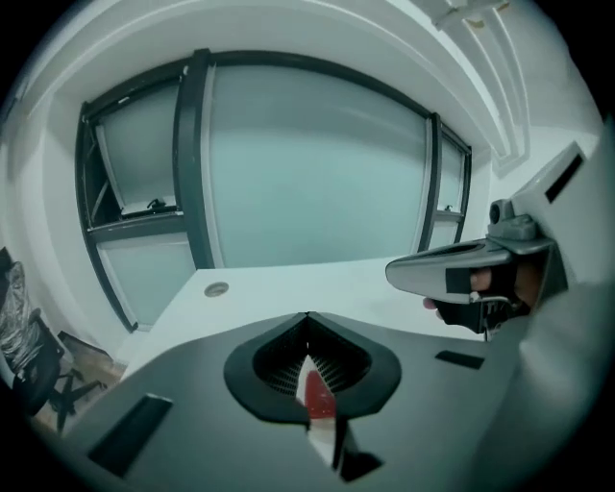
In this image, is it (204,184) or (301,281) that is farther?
(204,184)

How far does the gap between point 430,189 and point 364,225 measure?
27.80 inches

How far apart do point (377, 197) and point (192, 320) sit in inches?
42.32

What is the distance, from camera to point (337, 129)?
0.676 m

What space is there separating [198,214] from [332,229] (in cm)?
72.0

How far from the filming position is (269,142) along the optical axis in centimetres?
62.2

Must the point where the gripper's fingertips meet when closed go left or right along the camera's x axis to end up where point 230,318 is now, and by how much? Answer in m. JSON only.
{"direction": "left", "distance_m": 0.169}

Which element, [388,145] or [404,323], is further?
[388,145]

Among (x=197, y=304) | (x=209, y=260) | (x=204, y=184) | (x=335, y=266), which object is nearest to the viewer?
(x=197, y=304)

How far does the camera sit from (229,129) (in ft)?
1.780

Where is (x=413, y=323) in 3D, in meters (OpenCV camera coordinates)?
(0.232, 0.171, 0.250)

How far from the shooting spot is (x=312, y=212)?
2.648 ft

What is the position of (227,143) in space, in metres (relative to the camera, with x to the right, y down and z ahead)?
(-0.386, -0.493, 0.567)

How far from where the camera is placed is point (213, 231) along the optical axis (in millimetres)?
684

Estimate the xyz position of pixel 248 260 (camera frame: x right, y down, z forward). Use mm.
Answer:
(-339, 93, 804)

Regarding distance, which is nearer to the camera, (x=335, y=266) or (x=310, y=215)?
(x=335, y=266)

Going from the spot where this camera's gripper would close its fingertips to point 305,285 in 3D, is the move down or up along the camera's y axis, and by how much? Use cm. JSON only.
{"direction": "down", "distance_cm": 5.8}

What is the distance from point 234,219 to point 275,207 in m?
0.223

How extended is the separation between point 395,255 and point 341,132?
1.016m

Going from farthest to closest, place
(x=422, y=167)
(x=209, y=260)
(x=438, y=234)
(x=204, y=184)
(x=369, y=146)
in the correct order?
1. (x=438, y=234)
2. (x=422, y=167)
3. (x=369, y=146)
4. (x=209, y=260)
5. (x=204, y=184)

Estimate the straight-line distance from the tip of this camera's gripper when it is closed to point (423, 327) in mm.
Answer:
300

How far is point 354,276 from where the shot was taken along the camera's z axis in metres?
0.432

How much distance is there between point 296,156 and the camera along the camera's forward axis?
0.680 metres

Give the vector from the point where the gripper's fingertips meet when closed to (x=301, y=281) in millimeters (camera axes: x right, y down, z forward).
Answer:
(-24, 50, 296)

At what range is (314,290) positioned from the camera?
0.367 m

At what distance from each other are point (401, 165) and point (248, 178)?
101.5 cm

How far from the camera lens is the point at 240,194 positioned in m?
0.675
